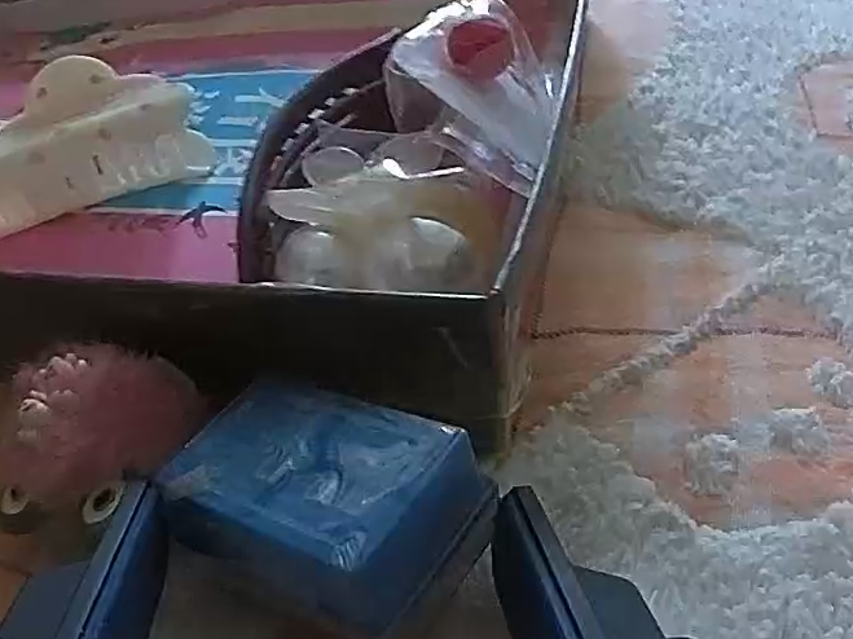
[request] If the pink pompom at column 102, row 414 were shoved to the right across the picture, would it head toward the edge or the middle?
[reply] the middle
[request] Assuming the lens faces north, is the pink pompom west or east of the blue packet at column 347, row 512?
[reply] west
